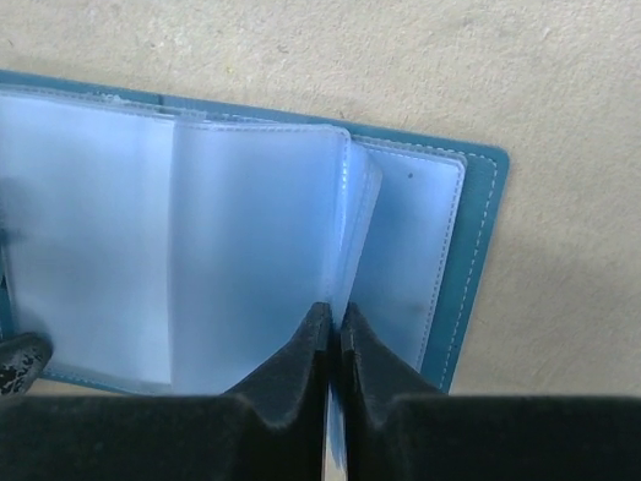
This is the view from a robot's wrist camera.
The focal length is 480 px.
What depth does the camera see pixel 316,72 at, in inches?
5.5 in
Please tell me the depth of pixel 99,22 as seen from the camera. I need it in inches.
5.6 in
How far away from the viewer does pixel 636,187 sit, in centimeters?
13.6 cm
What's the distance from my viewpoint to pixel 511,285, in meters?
0.149 m
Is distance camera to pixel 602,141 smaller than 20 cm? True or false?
true
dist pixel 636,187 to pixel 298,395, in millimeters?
119 mm
